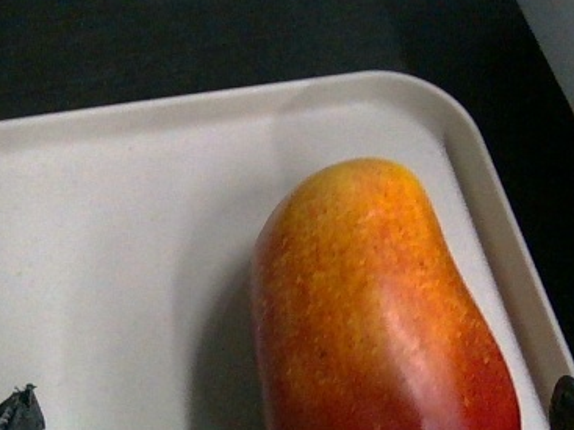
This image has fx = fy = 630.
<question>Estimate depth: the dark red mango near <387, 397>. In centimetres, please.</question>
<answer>13.1 cm.</answer>
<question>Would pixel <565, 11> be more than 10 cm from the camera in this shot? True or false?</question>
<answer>True.</answer>
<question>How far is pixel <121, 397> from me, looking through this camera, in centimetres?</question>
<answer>18.0 cm.</answer>
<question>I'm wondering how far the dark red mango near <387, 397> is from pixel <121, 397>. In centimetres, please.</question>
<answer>8.7 cm.</answer>
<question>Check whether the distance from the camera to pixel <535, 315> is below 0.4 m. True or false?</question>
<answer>True.</answer>
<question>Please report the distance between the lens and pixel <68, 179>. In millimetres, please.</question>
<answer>214 mm.</answer>
